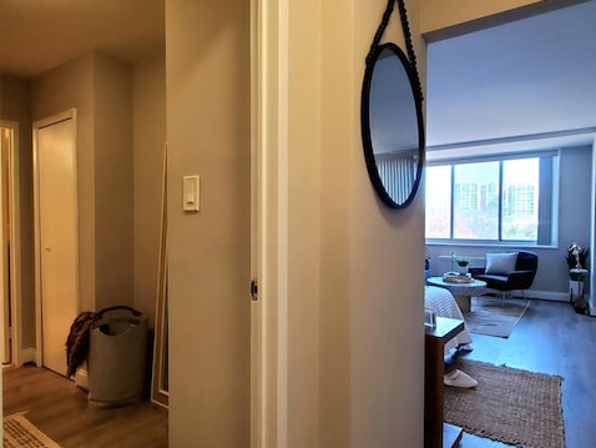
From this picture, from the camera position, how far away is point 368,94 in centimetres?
125

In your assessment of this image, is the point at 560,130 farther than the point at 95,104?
Yes

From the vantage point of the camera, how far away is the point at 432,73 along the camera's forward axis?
3327mm

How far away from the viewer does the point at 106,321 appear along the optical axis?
2660 mm

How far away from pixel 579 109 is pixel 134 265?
4.98m

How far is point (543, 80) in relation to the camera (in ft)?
11.6

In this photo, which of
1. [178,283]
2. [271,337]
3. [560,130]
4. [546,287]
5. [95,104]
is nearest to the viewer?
[271,337]

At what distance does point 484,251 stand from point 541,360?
367 cm

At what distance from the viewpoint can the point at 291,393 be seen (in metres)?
1.13

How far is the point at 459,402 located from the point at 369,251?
6.58 ft

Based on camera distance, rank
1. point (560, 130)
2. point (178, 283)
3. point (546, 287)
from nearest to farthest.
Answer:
point (178, 283), point (560, 130), point (546, 287)

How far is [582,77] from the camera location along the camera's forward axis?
11.4 feet

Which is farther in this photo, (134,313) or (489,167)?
(489,167)

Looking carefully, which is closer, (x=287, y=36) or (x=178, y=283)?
(x=287, y=36)

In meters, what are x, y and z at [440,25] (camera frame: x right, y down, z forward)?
(0.62, -0.86, 1.68)

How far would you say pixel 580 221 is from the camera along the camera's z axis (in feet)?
20.0

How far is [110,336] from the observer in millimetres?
2457

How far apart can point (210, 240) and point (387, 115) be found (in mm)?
796

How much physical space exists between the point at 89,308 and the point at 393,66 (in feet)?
8.54

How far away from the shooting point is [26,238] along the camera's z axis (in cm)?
309

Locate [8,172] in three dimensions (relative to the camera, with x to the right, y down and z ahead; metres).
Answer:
(-2.51, -0.44, 3.06)

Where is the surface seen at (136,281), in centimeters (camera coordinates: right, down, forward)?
(-130, 46, 288)

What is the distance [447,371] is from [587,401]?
90cm
